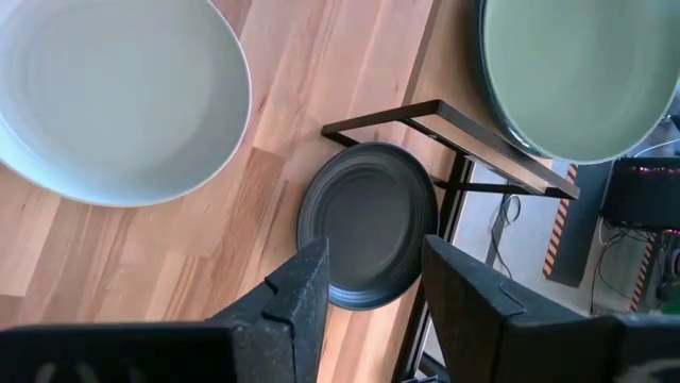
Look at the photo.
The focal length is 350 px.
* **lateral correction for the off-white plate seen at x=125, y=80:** left
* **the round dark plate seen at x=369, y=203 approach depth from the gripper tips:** 29.2 centimetres
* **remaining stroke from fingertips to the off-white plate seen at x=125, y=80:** 20.7 centimetres
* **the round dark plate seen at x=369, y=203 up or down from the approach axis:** down
